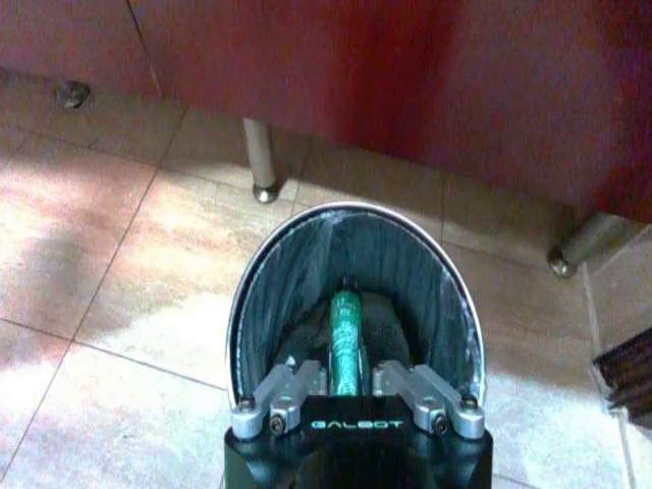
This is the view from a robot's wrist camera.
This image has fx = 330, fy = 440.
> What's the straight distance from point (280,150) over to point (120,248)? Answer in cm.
35.4 cm.
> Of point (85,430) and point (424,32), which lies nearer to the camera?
Point (424,32).
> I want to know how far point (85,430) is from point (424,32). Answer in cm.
63.7 cm.
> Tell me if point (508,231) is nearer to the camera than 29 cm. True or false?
False.
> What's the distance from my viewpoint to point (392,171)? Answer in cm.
73.5 cm.
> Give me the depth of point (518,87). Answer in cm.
37.9 cm.
